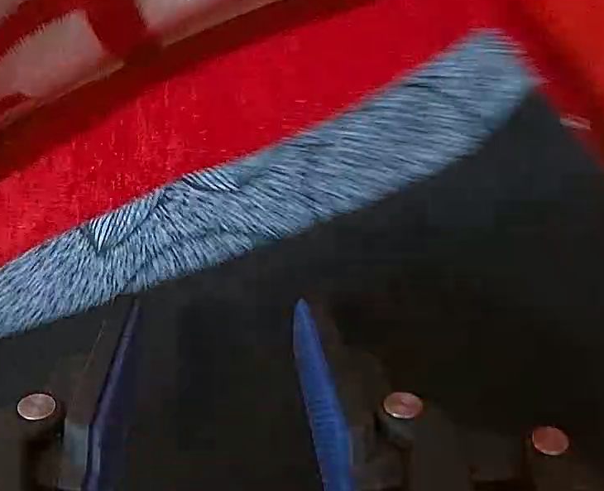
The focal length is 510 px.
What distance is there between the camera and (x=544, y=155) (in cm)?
15.7

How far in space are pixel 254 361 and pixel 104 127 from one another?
124mm

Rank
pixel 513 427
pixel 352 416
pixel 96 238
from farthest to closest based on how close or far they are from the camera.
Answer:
pixel 96 238 > pixel 513 427 > pixel 352 416

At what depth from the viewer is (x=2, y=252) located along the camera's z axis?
8.05 inches

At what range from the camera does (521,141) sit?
0.161 meters

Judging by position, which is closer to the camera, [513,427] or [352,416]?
[352,416]

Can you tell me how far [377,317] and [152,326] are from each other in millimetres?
74

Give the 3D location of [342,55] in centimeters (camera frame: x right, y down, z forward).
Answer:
(1.8, -7.5, 19.4)

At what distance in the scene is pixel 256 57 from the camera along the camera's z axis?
201 mm

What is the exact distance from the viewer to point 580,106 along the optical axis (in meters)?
0.166

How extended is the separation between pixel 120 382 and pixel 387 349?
80mm

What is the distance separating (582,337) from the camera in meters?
0.135

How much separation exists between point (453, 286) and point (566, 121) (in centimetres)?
7.3

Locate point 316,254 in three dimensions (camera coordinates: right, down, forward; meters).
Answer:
(0.005, 0.003, 0.163)

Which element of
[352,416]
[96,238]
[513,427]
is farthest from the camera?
[96,238]

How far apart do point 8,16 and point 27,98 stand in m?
0.054

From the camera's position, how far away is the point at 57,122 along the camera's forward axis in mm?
212

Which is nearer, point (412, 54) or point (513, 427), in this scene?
point (513, 427)

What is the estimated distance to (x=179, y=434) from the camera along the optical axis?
15.1cm

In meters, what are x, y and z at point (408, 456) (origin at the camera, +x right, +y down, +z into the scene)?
(0.017, 0.033, 0.074)

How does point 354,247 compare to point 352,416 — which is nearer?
point 352,416

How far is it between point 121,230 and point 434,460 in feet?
0.467

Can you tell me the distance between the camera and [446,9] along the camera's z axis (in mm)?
190
